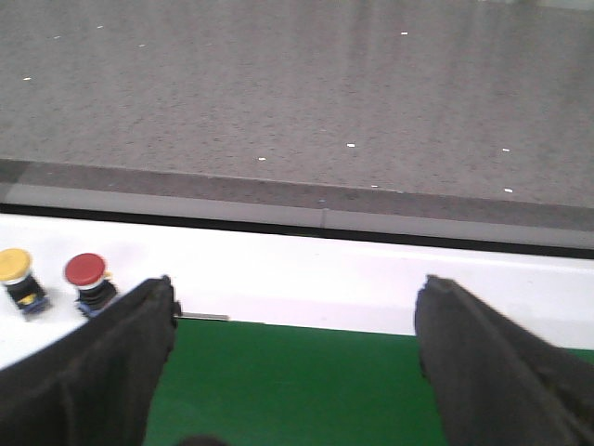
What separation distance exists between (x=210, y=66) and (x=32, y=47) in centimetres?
26.7

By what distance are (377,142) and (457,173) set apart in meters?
0.104

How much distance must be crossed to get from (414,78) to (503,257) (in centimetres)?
30.0

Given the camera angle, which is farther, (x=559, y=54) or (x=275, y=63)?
(x=559, y=54)

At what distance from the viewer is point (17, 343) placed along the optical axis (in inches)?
18.03

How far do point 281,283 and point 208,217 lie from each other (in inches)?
5.19

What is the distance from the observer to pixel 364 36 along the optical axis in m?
0.799

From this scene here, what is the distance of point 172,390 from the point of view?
36.8cm

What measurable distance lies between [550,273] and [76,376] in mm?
610

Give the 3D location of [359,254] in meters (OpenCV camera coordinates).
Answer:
(0.077, 0.064, 0.569)

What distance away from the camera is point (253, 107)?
61.5 cm

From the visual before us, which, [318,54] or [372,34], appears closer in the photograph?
[318,54]

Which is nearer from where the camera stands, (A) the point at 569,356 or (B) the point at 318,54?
(A) the point at 569,356

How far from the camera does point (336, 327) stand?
1.616ft

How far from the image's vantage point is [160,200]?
21.79 inches

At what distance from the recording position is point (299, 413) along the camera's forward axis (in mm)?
362

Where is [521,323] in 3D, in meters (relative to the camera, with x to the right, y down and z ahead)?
(0.250, 0.136, 0.514)

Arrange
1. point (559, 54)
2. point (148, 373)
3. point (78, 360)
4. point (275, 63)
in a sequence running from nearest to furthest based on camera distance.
point (78, 360) → point (148, 373) → point (275, 63) → point (559, 54)

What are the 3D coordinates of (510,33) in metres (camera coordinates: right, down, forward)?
(0.396, -0.313, 0.854)

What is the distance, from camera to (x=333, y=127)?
0.596 meters

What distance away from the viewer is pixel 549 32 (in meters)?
0.871

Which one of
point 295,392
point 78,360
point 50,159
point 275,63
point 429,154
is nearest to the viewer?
point 78,360

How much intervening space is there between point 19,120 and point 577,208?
2.184 feet
